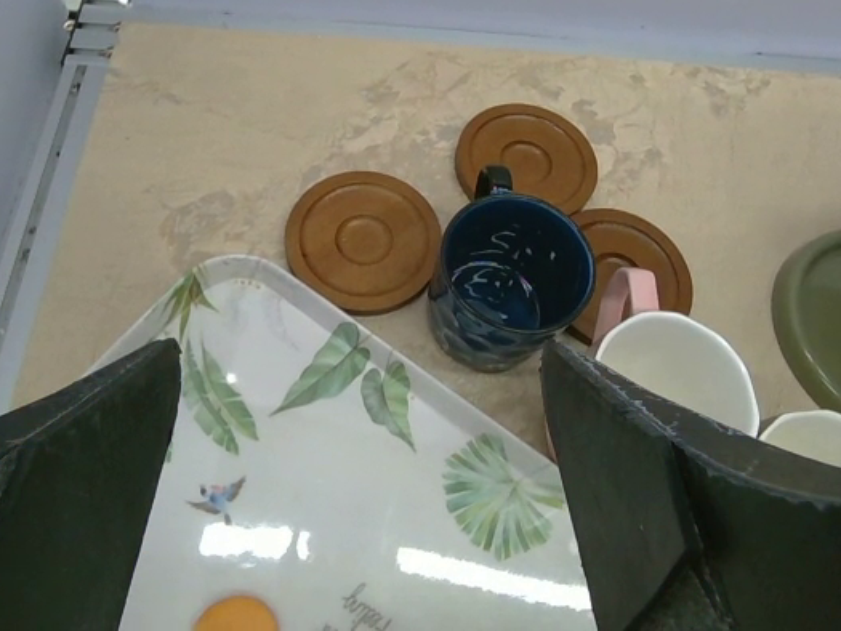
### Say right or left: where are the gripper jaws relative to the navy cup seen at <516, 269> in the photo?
Left

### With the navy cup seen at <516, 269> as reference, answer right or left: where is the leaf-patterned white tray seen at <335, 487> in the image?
Left

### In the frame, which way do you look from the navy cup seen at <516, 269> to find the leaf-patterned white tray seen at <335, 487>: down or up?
Down

